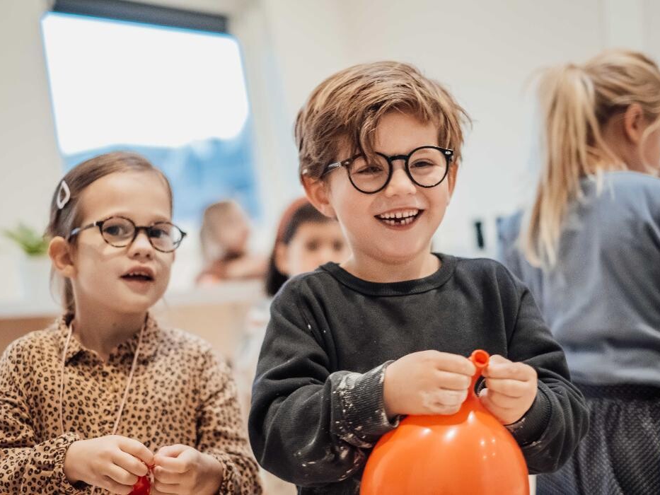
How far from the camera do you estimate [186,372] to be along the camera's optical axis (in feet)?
4.22

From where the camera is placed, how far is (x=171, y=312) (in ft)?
10.9

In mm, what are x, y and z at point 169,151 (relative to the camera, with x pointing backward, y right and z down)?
(-4675, -1056, -631)

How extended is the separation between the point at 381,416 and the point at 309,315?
0.23 m

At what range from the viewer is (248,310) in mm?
3593

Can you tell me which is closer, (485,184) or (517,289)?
(517,289)

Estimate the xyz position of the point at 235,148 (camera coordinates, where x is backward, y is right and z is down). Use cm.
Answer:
(-497, -66, -69)

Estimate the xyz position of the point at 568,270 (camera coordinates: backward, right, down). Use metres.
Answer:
(-1.71, 0.58, 0.06)

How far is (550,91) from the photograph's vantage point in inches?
73.2

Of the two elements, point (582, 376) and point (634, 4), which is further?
point (634, 4)

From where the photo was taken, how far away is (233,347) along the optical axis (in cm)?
365

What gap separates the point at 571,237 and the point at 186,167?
11.2ft

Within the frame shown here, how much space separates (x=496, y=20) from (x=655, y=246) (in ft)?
9.86

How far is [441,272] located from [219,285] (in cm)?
238

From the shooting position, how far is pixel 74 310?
4.43ft

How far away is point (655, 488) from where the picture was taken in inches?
56.5

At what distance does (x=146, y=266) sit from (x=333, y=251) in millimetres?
943

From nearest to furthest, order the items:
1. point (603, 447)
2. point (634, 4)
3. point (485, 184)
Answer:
point (603, 447)
point (634, 4)
point (485, 184)

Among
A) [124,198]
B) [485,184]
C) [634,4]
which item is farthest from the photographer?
[485,184]

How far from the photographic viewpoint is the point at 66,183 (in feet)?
4.33

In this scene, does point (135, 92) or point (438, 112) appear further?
point (135, 92)

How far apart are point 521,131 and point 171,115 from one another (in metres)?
2.23

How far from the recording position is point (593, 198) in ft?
5.58
